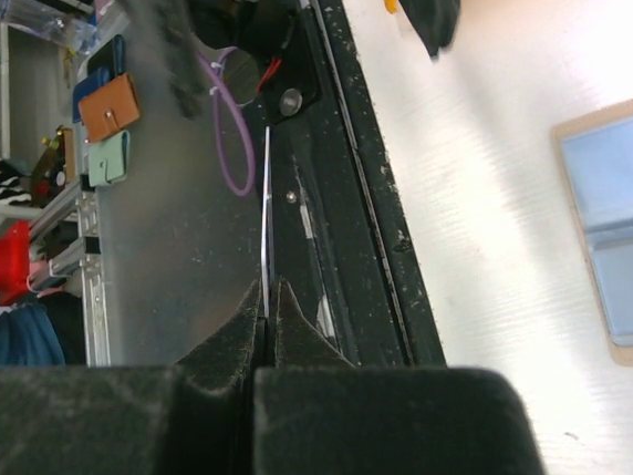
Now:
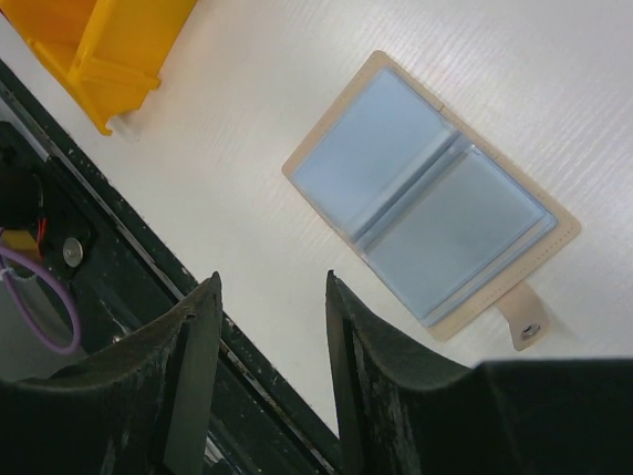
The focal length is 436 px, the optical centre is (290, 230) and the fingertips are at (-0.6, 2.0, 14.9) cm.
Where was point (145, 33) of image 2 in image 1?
out of view
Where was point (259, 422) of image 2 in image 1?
[383, 328]
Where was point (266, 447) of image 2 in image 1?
[374, 349]
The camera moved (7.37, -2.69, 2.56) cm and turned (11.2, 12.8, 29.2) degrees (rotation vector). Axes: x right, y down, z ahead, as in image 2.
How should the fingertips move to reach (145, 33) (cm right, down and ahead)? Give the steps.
Same point in image 1: out of view, so can't triangulate
Estimated depth ≈ 32.6 cm
Right of the camera ≈ -11.0 cm
Down from the camera ≈ -14.9 cm
From the fingertips = (right, down, depth) - fingertips = (-11.0, -14.9, 32.6) - (-0.6, 2.0, 14.9) = (-10.4, -16.9, 17.7) cm
Between the fingers? no
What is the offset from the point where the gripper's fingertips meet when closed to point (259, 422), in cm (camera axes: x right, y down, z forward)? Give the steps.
Same point in image 1: (383, 328)
Lens distortion: small
Corrected for the turn = (383, 328) rotated by (-11.2, -12.8, -29.2) degrees = (348, 378)
Disparity in x = 348 - 259 = 89 px
Pixels from centre = 348 - 290 = 58 px
Depth = (focal length × move right - pixels from centre × move ahead) / disparity = (436 × 7.37 - 58 × 2.56) / 89 = (3213.32 - 148.48) / 89 = 3064.84 / 89 = 34.4 cm
Right of the camera = (x - centre x) × depth / focal length = (259 - 290) × 34.4 / 436 = -2.4 cm
Down from the camera = (y - centre y) × depth / focal length = (422 - 230) × 34.4 / 436 = 15.1 cm
From the fingertips = (right, down, depth) - fingertips = (-2.4, 15.1, 34.4) - (-0.6, 2.0, 14.9) = (-1.8, 13.1, 19.5) cm
Between the fingers? no
